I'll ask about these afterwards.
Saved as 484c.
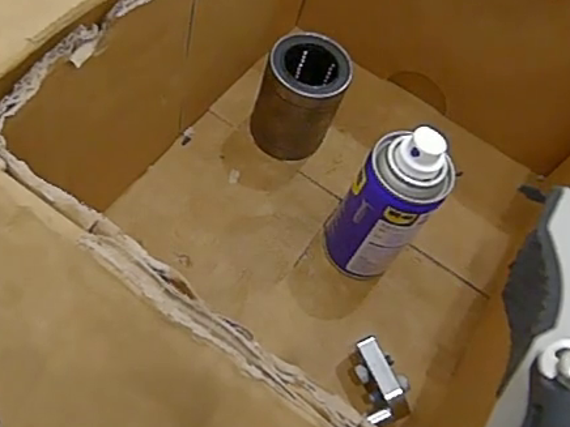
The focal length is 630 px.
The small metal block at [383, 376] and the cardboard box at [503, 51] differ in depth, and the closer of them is the small metal block.
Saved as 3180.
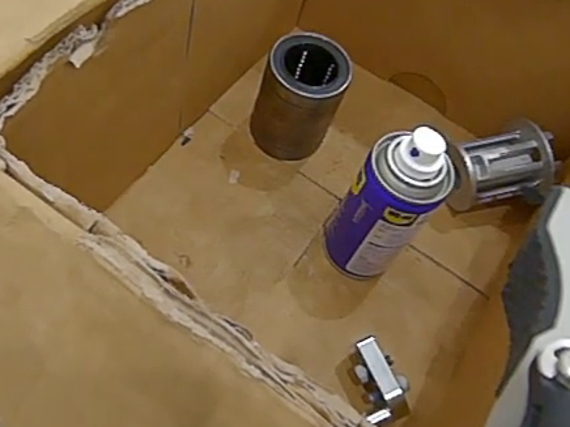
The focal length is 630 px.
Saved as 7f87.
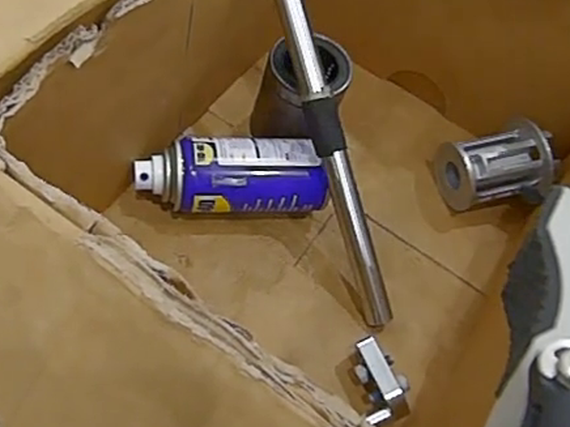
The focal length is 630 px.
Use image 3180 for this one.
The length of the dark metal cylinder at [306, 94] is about 3.3 inches.
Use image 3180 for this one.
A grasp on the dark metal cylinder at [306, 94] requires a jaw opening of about 1.9 inches.
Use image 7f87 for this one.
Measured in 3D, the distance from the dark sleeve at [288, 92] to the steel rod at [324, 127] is 1.2 inches.
